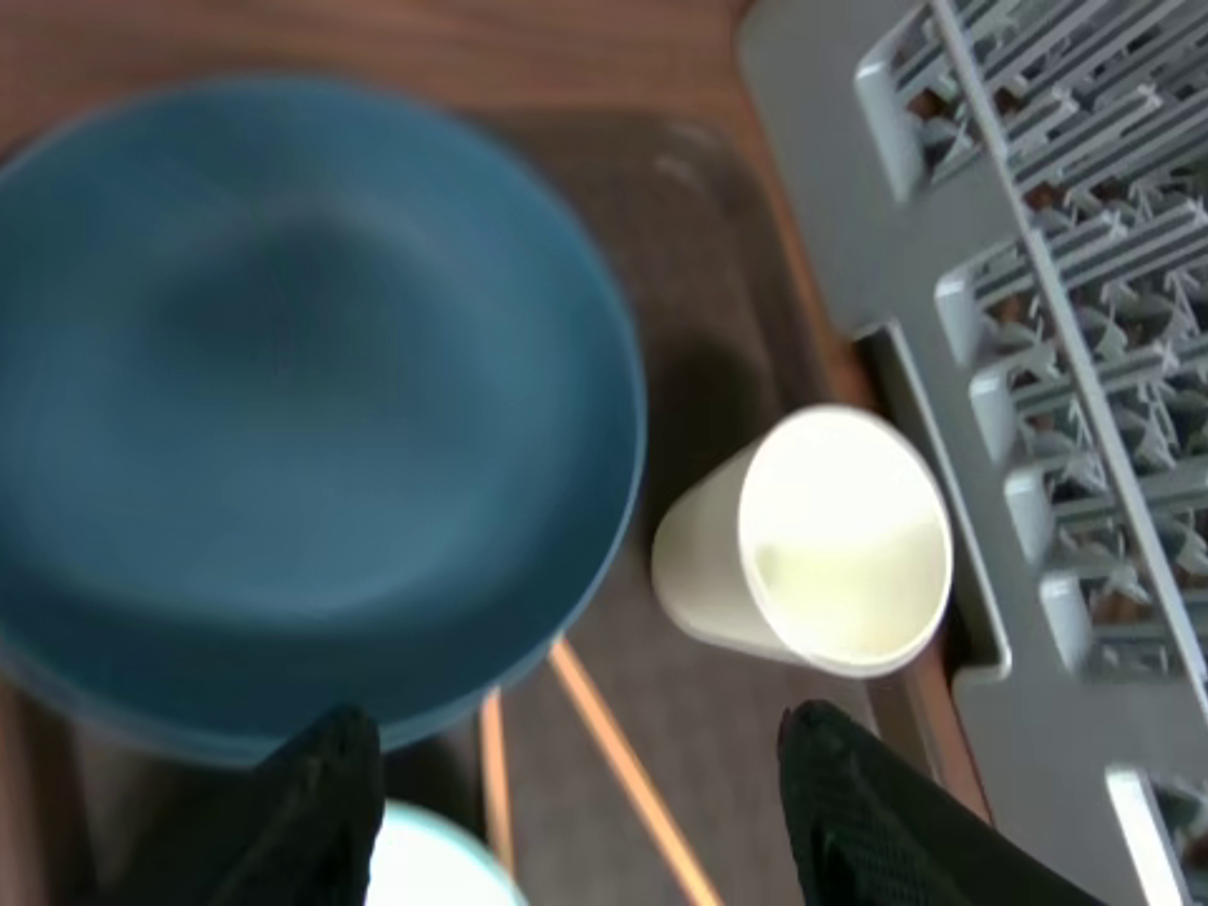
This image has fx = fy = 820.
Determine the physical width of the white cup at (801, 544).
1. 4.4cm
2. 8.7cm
2. 8.7cm
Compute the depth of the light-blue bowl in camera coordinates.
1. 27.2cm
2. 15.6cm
1. 27.2cm
